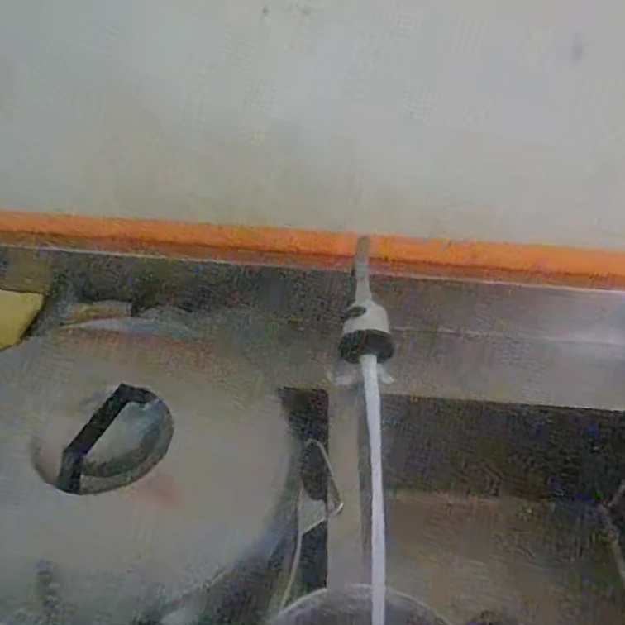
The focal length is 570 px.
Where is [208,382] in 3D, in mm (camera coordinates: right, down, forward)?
(-153, 103, 843)

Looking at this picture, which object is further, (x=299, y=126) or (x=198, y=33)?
(x=299, y=126)

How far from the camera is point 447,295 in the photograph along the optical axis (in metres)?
0.956

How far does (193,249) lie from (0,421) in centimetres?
35.5

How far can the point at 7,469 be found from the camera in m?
0.654

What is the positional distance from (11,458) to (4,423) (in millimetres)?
43

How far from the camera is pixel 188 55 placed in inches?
29.06

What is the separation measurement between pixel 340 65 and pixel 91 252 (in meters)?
0.455

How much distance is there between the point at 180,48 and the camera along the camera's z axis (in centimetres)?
73.0

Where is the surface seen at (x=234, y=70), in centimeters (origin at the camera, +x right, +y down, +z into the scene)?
(-10.4, -32.3, 76.3)

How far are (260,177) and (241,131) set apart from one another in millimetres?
73

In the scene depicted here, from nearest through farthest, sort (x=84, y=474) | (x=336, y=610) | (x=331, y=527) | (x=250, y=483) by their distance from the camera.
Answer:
(x=336, y=610) → (x=84, y=474) → (x=331, y=527) → (x=250, y=483)

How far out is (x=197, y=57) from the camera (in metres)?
0.743

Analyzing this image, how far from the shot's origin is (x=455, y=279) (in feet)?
3.113

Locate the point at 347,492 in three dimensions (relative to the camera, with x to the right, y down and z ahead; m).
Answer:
(0.044, 0.227, 0.722)

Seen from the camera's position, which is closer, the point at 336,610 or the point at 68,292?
the point at 336,610

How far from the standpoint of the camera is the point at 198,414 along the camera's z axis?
2.707 feet

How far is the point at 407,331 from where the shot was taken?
37.99 inches

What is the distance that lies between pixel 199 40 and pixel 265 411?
1.646ft

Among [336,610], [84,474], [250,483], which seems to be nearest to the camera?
[336,610]

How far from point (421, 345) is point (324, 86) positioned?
442mm

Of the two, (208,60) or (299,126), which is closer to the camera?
(208,60)

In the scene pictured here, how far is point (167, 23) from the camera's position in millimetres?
708
